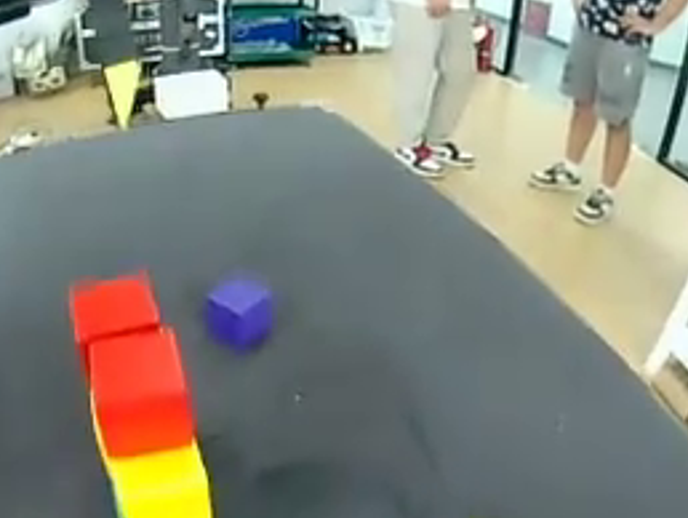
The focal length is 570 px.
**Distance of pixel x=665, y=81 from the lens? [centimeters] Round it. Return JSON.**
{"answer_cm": 297}

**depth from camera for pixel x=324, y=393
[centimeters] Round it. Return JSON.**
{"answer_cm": 32}

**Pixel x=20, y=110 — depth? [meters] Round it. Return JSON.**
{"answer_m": 2.97}

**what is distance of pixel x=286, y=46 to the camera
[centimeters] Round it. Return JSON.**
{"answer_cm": 386}

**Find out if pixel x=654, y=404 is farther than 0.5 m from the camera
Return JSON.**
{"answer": false}

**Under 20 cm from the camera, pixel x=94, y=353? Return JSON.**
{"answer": true}

